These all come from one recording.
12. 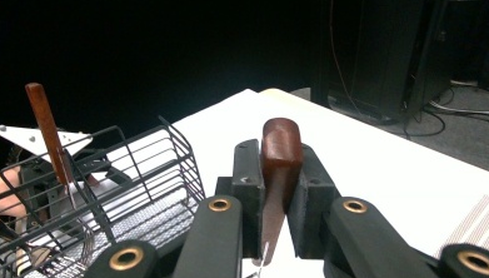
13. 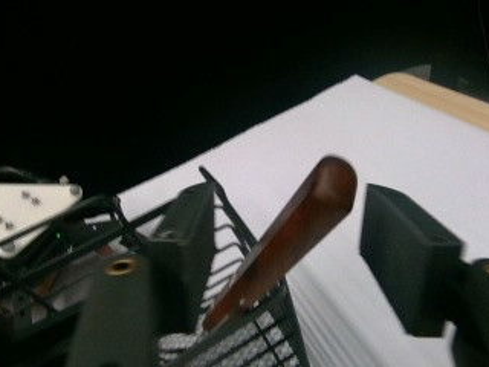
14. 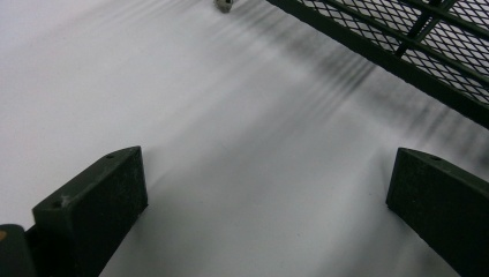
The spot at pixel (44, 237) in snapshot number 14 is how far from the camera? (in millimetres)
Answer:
47
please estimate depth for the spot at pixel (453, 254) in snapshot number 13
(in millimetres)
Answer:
69
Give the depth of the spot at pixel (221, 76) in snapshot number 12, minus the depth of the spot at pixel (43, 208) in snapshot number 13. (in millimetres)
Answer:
1086
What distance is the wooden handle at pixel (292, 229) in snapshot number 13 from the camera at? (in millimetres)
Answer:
84
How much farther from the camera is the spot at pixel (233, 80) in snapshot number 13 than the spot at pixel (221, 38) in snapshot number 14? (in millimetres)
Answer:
883
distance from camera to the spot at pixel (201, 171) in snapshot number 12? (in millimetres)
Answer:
444
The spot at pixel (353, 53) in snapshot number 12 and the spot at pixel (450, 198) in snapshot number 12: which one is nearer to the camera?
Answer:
spot at pixel (450, 198) in snapshot number 12
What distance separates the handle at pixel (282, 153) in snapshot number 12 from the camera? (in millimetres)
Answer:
82
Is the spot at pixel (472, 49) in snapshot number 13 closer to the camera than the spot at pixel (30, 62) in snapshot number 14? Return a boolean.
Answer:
False
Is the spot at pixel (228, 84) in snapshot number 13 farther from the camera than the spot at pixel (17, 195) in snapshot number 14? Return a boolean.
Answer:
True
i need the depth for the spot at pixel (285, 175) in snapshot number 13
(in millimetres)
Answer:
359
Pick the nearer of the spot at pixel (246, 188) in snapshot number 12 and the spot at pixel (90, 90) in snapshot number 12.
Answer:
spot at pixel (246, 188) in snapshot number 12
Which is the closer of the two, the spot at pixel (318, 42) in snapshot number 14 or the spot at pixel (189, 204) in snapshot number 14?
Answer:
spot at pixel (189, 204) in snapshot number 14
